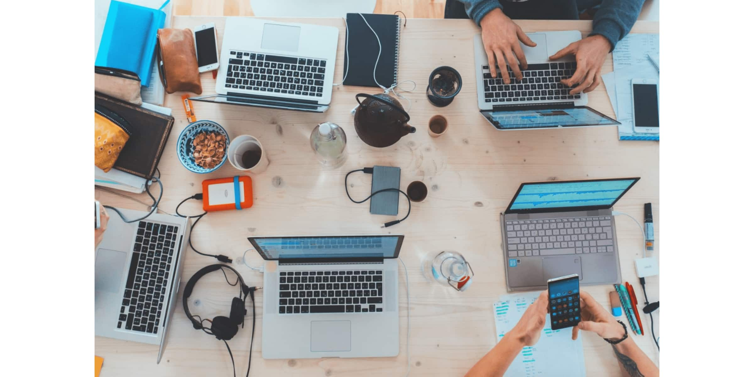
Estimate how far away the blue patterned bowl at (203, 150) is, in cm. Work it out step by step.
Edges: (203, 119), (203, 173)
Real span: about 16.1 cm
Span in pixels = 173 - 119 = 54 px
Focal length: about 360 px
Depth = focal length * real span / span in pixels = 360 * 16.1 / 54 = 107.3 cm
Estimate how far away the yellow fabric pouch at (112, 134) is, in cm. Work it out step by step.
Edges: (104, 107), (104, 172)
Real span: about 18.4 cm
Span in pixels = 172 - 107 = 65 px
Depth = focal length * real span / span in pixels = 360 * 18.4 / 65 = 101.9 cm
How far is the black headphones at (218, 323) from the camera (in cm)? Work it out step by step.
Edges: (226, 264), (196, 329)
Real span: about 20.0 cm
Span in pixels = sqrt((226 - 196)^2 + (329 - 264)^2) = 72 px
Depth = focal length * real span / span in pixels = 360 * 20.0 / 72 = 100.0 cm
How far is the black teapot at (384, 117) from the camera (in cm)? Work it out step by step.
Edges: (354, 128), (415, 128)
Real span: about 16.6 cm
Span in pixels = 415 - 354 = 61 px
Depth = focal length * real span / span in pixels = 360 * 16.6 / 61 = 98.0 cm
